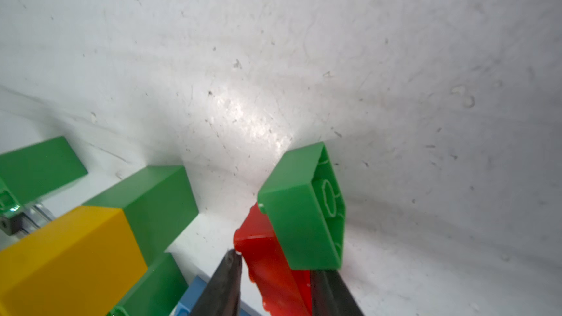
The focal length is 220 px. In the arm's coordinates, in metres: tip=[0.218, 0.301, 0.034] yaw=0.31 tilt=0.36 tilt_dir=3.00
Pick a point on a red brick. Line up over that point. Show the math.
Red brick: pixel (268, 279)
Where the gripper would land: (276, 261)
Error right in the picture ≈ 0.000 m
Error up in the picture ≈ 0.001 m
Picture right, in the arm's axes = (cos(yaw), sin(yaw)) = (cos(0.31), sin(0.31)) = (0.952, 0.305)
Picture up, in the arm's axes = (-sin(yaw), cos(yaw)) = (-0.305, 0.952)
Move = error right × picture right + error up × picture up = 0.000 × (0.952, 0.305) + 0.001 × (-0.305, 0.952) = (0.000, 0.001) m
New position = tip + move = (0.218, 0.301) + (0.000, 0.001) = (0.218, 0.302) m
Distance to move = √(0.000² + 0.001²) = 0.001 m
Already lined up (within 0.02 m)? 0.001 < 0.02, so yes
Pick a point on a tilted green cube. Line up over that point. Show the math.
Tilted green cube: pixel (300, 211)
Where the gripper would land: (276, 261)
Error right in the picture ≈ 0.012 m
Error up in the picture ≈ 0.035 m
Picture right, in the arm's axes = (cos(yaw), sin(yaw)) = (cos(0.31), sin(0.31)) = (0.952, 0.305)
Picture up, in the arm's axes = (-sin(yaw), cos(yaw)) = (-0.305, 0.952)
Move = error right × picture right + error up × picture up = 0.012 × (0.952, 0.305) + 0.035 × (-0.305, 0.952) = (0.001, 0.037) m
New position = tip + move = (0.218, 0.301) + (0.001, 0.037) = (0.219, 0.338) m
Distance to move = √(0.001² + 0.037²) = 0.037 m
Already lined up (within 0.02 m)? 0.037 ≥ 0.02, so no
